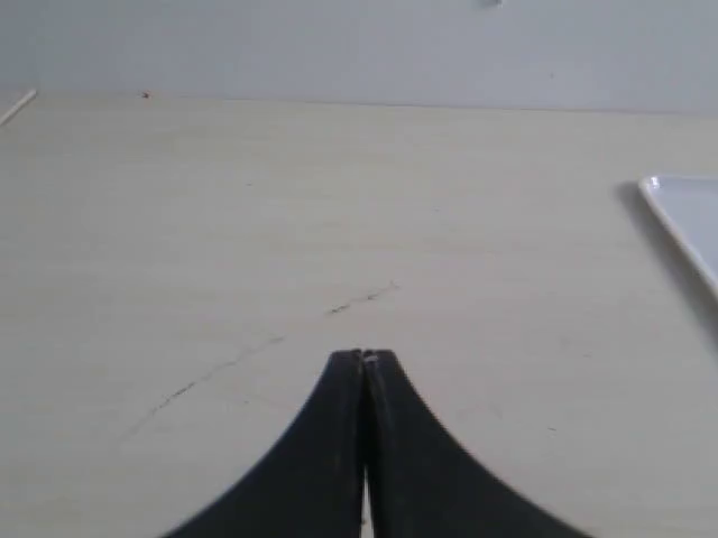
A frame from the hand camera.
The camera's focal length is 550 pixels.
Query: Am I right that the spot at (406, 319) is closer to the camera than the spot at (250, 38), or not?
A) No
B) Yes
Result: B
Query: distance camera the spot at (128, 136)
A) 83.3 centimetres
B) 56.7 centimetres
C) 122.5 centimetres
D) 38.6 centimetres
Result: B
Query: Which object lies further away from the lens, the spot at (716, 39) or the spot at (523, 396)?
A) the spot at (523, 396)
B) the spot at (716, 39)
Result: B
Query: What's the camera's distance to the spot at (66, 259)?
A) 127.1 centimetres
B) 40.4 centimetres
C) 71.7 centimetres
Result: B
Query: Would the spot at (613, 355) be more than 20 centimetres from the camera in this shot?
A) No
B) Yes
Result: B
